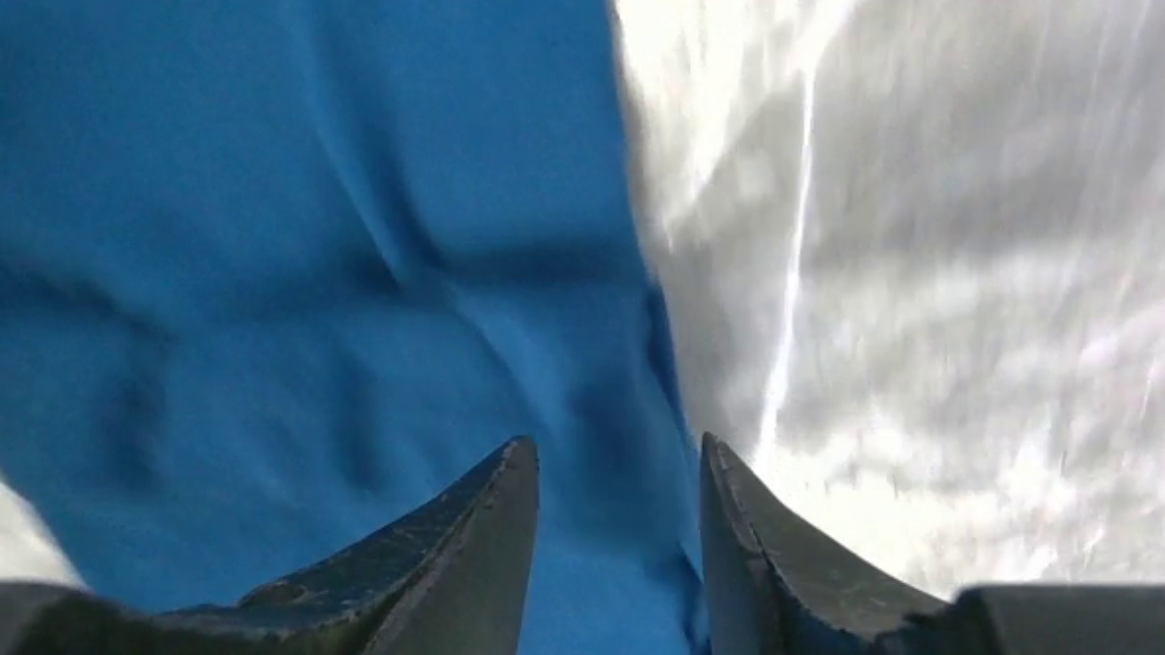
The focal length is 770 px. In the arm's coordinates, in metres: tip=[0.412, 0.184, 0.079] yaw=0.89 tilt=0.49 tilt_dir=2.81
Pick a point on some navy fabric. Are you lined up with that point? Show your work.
Navy fabric: at (320, 255)
Where the gripper would land: (667, 338)
Error right in the image ~ -0.091 m
Error up in the image ~ 0.020 m
Image right, in the arm's axes = (cos(yaw), sin(yaw)) = (cos(0.89), sin(0.89)) = (0.629, 0.777)
Image up, in the arm's axes = (-sin(yaw), cos(yaw)) = (-0.777, 0.629)
Move = error right * image right + error up * image up = -0.091 * (0.629, 0.777) + 0.020 * (-0.777, 0.629) = (-0.073, -0.058) m
New position = tip + move = (0.412, 0.184) + (-0.073, -0.058) = (0.339, 0.126) m
Distance to move = sqrt((-0.073)**2 + (-0.058)**2) = 0.093 m
Lined up (within 0.02 m)? 0.093 >= 0.02, so no
